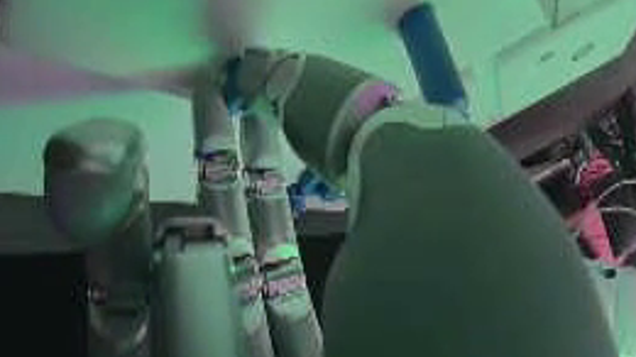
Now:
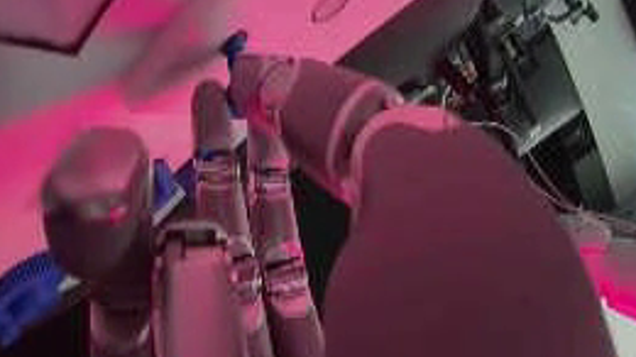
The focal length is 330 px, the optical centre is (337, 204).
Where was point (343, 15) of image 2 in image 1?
[576, 61]
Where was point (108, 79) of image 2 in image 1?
[504, 47]
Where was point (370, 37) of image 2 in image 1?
[574, 84]
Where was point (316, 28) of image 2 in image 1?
[565, 64]
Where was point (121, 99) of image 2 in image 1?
[496, 61]
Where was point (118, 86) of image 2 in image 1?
[502, 53]
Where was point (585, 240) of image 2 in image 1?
out of view
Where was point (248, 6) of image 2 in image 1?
[562, 38]
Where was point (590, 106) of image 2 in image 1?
out of view
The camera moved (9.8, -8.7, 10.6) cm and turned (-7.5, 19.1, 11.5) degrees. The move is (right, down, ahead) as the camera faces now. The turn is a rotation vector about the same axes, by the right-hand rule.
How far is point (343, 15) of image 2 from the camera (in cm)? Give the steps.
Match in image 1: (576, 61)
Lens distortion: too large to triangulate
Depth by eye: about 17.4 cm
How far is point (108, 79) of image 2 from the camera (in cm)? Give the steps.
Match in image 1: (504, 47)
Lens distortion: too large to triangulate
Depth by eye: about 9.1 cm
